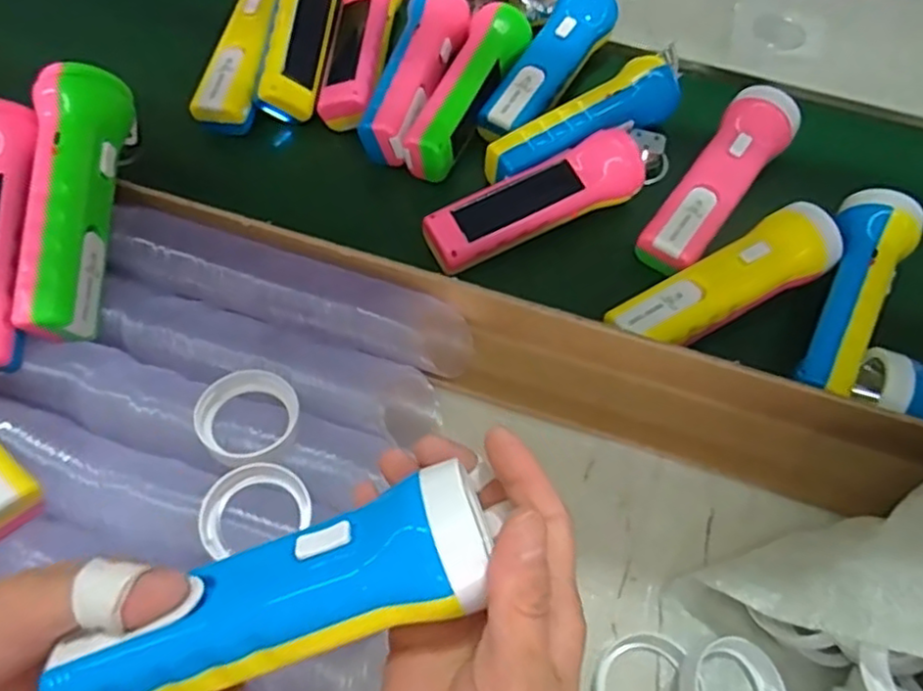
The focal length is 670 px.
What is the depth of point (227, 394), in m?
0.360
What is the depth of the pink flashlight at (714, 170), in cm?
49.0
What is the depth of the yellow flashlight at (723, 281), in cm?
44.3
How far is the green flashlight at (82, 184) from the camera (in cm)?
38.5
